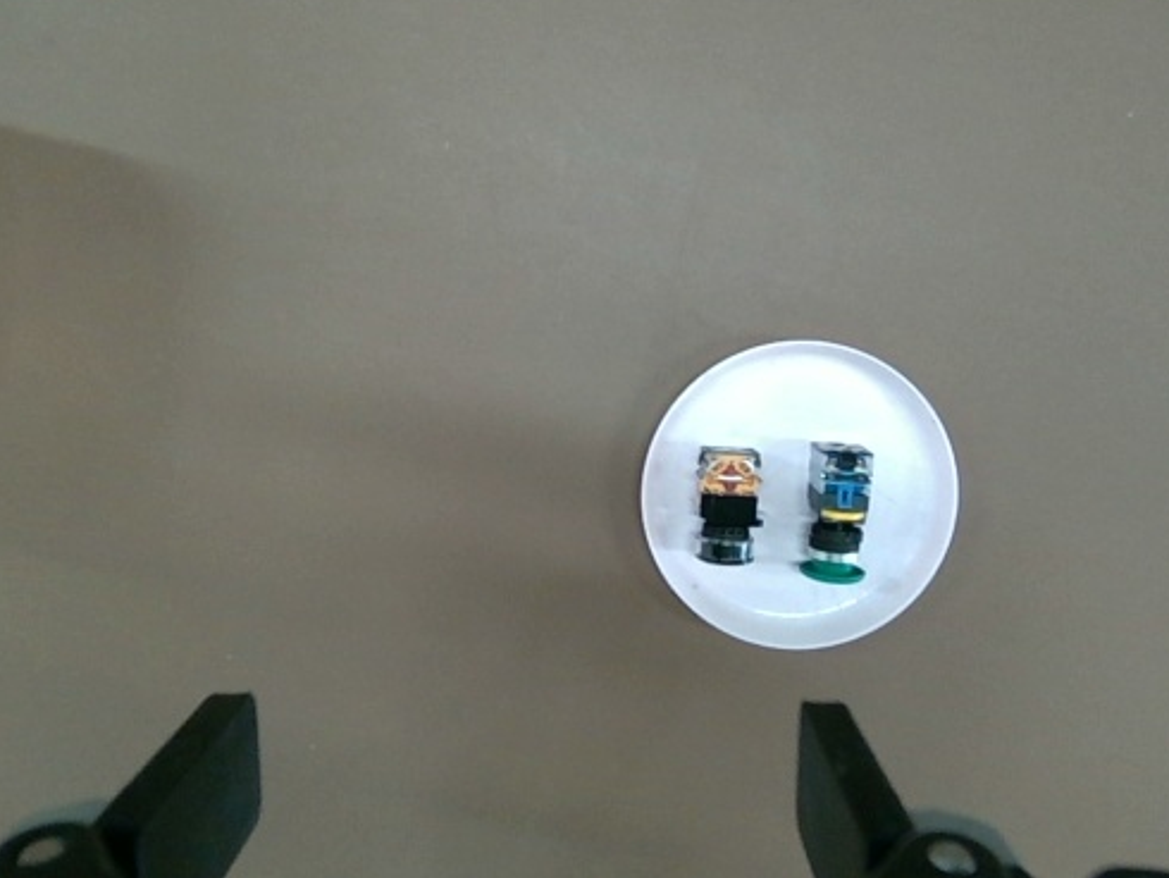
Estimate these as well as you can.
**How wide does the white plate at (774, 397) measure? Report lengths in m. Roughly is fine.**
0.18 m

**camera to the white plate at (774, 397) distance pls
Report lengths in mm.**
549 mm

